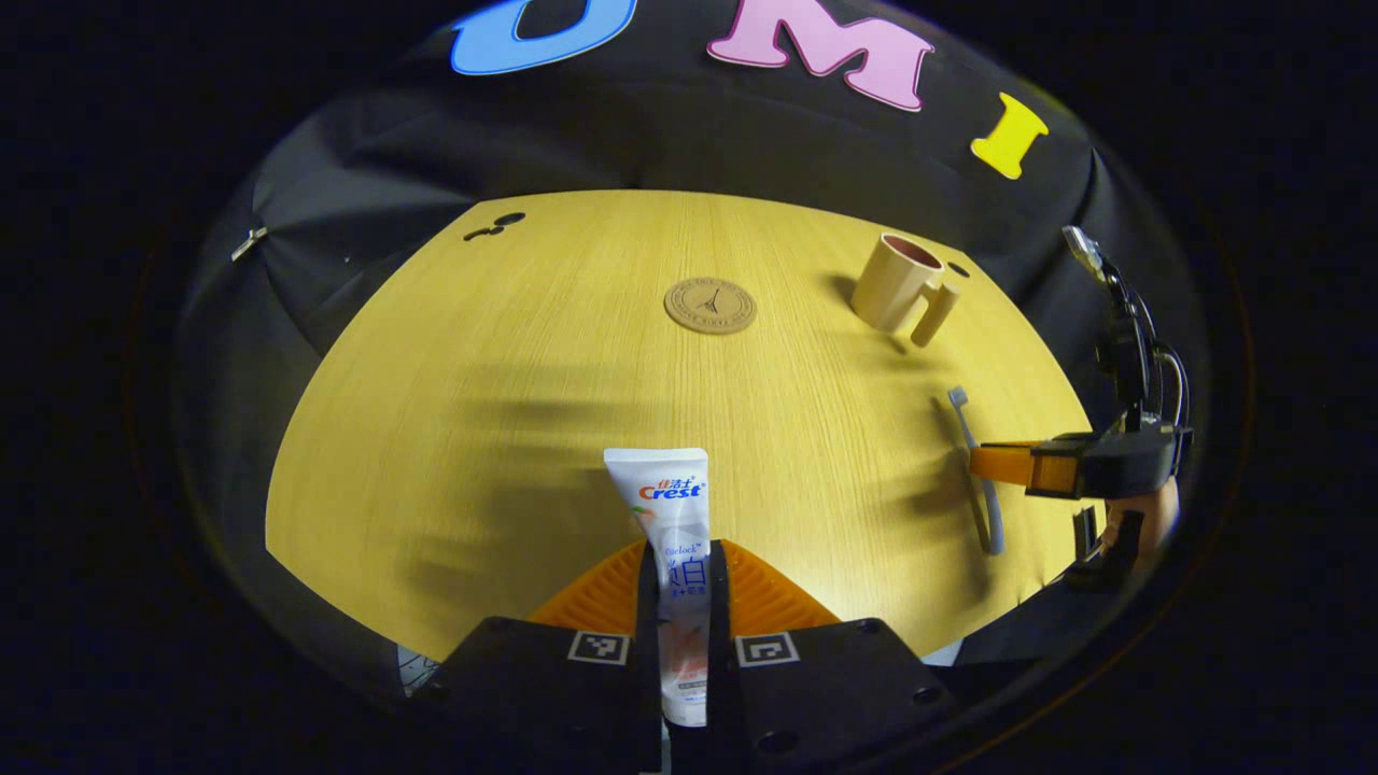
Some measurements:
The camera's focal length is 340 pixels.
With the gripper opened to 12 centimeters, will the round coaster fit between the fingers?
Answer:
Yes.
What is the distance between the camera and the round coaster, in centimetres?
Answer:
32.5 centimeters.
Which one is closer to the lens, the toothbrush or the white toothpaste tube, in this image?
Answer:
The white toothpaste tube.
How distant is the round coaster at (711, 305) from the white toothpaste tube at (658, 475), in centimetres?
Answer:
24.8 centimeters.
Estimate depth: the beige cup. Report lengths in centimetres.
Answer:
27.3 centimeters.
